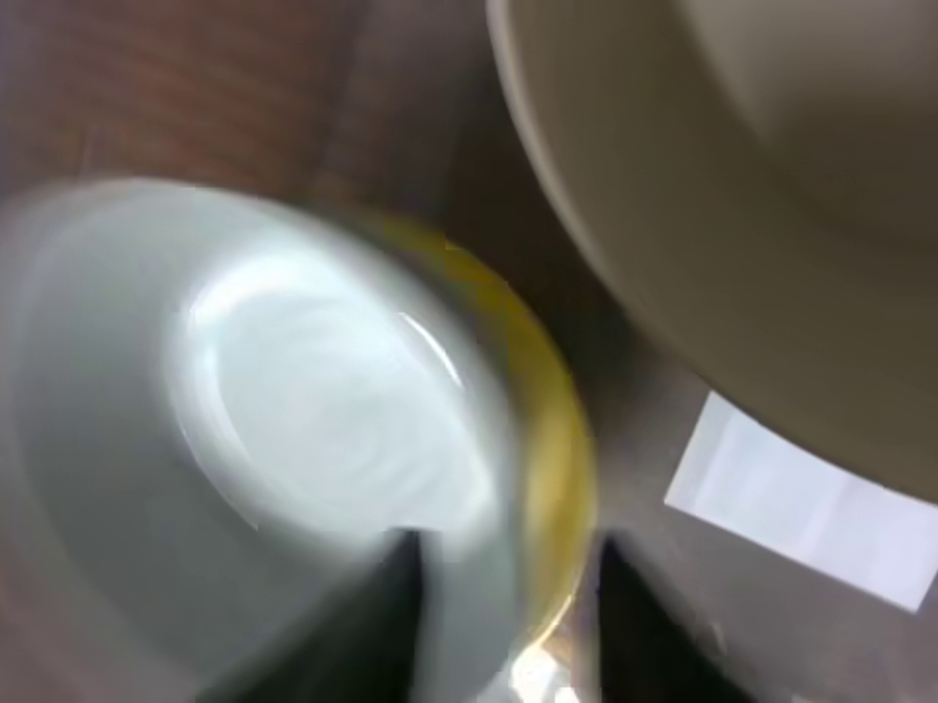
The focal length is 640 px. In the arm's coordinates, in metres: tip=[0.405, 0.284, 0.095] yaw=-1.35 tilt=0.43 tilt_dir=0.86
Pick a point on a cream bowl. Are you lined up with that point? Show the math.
Cream bowl: pixel (821, 196)
Spot straight below the gripper: (590, 436)
Offset right in the picture ≈ 0.059 m
Offset up in the picture ≈ 0.069 m
Picture right, in the arm's axes = (cos(yaw), sin(yaw)) = (cos(-1.35), sin(-1.35)) = (0.219, -0.976)
Picture up, in the arm's axes = (-sin(yaw), cos(yaw)) = (0.976, 0.219)
Move = offset right × picture right + offset up × picture up = 0.059 × (0.219, -0.976) + 0.069 × (0.976, 0.219) = (0.080, -0.042) m
New position = tip + move = (0.405, 0.284) + (0.080, -0.042) = (0.485, 0.242) m
Distance to move = √(0.080² + (-0.042)²) = 0.090 m
Lined up (within 0.02 m)? 0.090 ≥ 0.02, so no
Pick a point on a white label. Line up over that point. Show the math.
White label: pixel (811, 496)
Spot straight below the gripper: (590, 436)
Offset right in the picture ≈ 0.063 m
Offset up in the picture ≈ -0.013 m
Picture right, in the arm's axes = (cos(yaw), sin(yaw)) = (cos(-1.35), sin(-1.35)) = (0.219, -0.976)
Picture up, in the arm's axes = (-sin(yaw), cos(yaw)) = (0.976, 0.219)
Move = offset right × picture right + offset up × picture up = 0.063 × (0.219, -0.976) + (-0.013) × (0.976, 0.219) = (0.001, -0.064) m
New position = tip + move = (0.405, 0.284) + (0.001, -0.064) = (0.406, 0.220) m
Distance to move = √(0.001² + (-0.064)²) = 0.064 m
Lined up already (within 0.02 m)? 0.064 ≥ 0.02, so no
